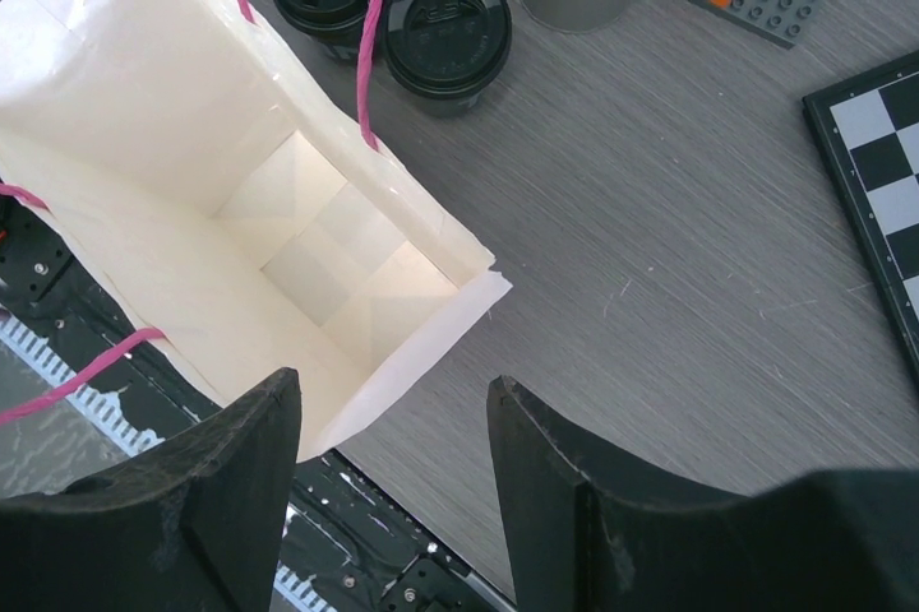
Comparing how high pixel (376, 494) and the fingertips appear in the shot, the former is lower.
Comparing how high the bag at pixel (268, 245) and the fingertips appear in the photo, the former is higher.
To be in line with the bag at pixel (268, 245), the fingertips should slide 115 mm to the left.
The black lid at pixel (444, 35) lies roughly 302 mm from the fingertips.
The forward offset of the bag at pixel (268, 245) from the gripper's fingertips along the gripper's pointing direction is 278 mm.
